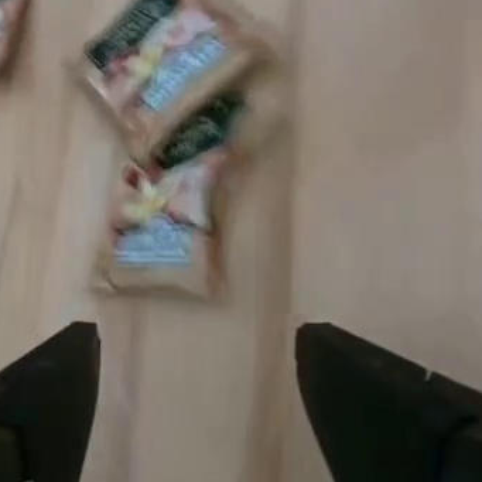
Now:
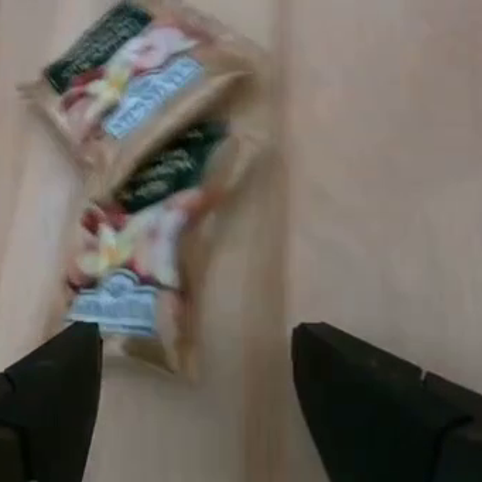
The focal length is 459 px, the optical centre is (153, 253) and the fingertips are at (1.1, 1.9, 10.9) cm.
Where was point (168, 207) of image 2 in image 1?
[198, 164]
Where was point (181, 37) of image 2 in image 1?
[206, 18]
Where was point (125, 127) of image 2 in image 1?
[158, 97]
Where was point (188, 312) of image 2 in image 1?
[216, 247]
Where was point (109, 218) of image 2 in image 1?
[147, 175]
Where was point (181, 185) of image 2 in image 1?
[208, 146]
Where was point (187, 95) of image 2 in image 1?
[211, 70]
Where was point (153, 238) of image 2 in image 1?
[185, 189]
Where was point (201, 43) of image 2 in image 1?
[223, 24]
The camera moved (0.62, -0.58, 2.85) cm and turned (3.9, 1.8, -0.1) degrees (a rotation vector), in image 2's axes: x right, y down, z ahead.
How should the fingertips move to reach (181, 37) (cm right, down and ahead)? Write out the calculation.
In image 1: (206, 18)
Lens distortion: small
With the camera's turn undone = (206, 18) rotated by (-3.9, -1.8, 0.1) degrees = (190, 57)
Shift in y = 57 − 37 = 20 px
Pixels from centre = 57 − 253 = -196 px
Depth = (focal length × move down − pixels from centre × move ahead) ÷ shift = (459 × (-0.58) − (-196) × 2.85) ÷ 20 = (-266.22 − (-558.6)) ÷ 20 = 292.38 ÷ 20 = 14.6 cm
Right of the camera = (x − centre x) × depth ÷ focal length = (181 − 153) × 14.6 ÷ 459 = 0.9 cm
Down from the camera = (y − centre y) × depth ÷ focal length = (37 − 253) × 14.6 ÷ 459 = -6.9 cm
From the fingertips = (right, down, depth) − fingertips = (0.9, -6.9, 14.6) − (1.1, 1.9, 10.9) = (-0.2, -8.8, 3.7) cm
Would closing now pinch that exact spot? no
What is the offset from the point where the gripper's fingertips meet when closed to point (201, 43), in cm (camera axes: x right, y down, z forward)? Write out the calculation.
In image 1: (223, 24)
Lens distortion: small
With the camera's turn undone = (223, 24) rotated by (-3.9, -1.8, 0.1) degrees = (207, 63)
Shift in y = 63 − 43 = 20 px
Pixels from centre = 63 − 253 = -190 px
Depth = (focal length × move down − pixels from centre × move ahead) ÷ shift = (459 × (-0.58) − (-190) × 2.85) ÷ 20 = (-266.22 − (-541.5)) ÷ 20 = 275.28 ÷ 20 = 13.8 cm
Right of the camera = (x − centre x) × depth ÷ focal length = (201 − 153) × 13.8 ÷ 459 = 1.4 cm
Down from the camera = (y − centre y) × depth ÷ focal length = (43 − 253) × 13.8 ÷ 459 = -6.3 cm
From the fingertips = (right, down, depth) − fingertips = (1.4, -6.3, 13.8) − (1.1, 1.9, 10.9) = (0.3, -8.2, 2.9) cm
Would closing now pinch that exact spot? no
